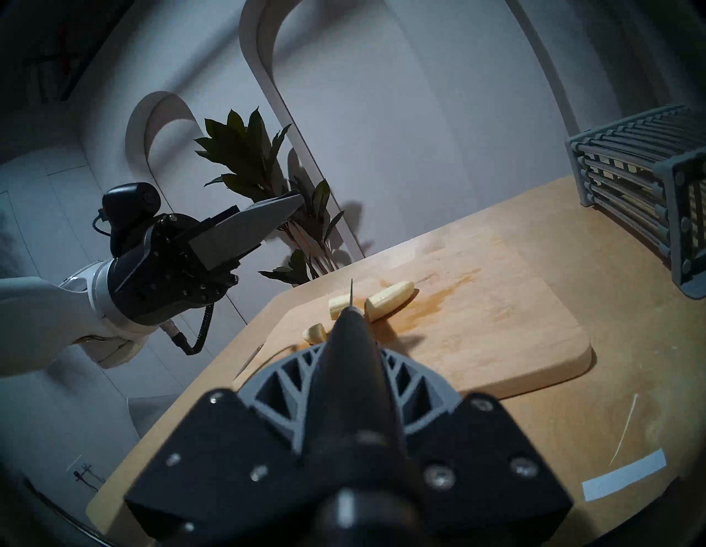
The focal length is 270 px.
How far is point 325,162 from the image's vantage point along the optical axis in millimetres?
1638

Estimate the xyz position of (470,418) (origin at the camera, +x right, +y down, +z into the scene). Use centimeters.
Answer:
(3.1, 3.7, 6.4)

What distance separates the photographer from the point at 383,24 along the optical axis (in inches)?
48.34

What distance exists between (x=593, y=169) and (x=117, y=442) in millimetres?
2582

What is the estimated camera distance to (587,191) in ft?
0.949

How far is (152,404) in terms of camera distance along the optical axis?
5.640 feet

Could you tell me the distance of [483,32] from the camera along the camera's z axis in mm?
1006

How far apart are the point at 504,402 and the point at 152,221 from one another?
0.281 meters

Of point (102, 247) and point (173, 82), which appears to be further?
point (102, 247)

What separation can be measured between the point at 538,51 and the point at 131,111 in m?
2.631

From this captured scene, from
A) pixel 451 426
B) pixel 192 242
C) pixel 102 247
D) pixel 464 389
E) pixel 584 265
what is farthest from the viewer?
pixel 102 247

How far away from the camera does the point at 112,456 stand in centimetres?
139.7

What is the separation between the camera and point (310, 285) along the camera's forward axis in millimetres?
627

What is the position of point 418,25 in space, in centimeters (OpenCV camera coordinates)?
(32.2, -116.4, 106.6)

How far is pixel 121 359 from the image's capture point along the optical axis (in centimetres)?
24.2

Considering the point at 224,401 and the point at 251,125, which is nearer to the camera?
the point at 224,401

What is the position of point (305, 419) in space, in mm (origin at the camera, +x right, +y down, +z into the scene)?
(-11, 37, 66)

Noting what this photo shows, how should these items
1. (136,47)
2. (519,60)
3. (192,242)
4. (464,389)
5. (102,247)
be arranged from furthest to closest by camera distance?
(102,247) → (136,47) → (519,60) → (192,242) → (464,389)

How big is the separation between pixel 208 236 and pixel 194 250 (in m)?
0.016

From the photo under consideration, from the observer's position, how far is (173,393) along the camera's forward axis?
197.5cm

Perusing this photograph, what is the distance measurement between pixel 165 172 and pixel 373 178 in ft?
5.477

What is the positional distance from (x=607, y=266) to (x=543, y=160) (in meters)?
1.320

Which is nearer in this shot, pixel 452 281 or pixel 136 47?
pixel 452 281
